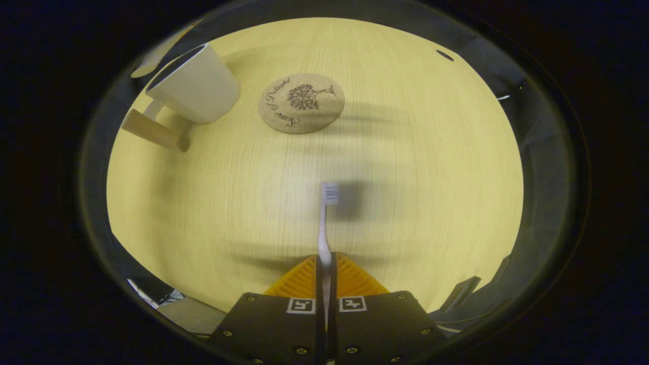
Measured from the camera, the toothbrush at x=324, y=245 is 5.1 in away.
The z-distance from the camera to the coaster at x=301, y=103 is 5.5 in.
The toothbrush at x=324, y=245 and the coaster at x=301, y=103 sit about 6.0 in from each other.
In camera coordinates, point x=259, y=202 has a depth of 5.4 in.
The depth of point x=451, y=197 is 5.4 in.
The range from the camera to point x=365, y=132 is 5.6 in.
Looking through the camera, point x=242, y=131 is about 5.6 in away.
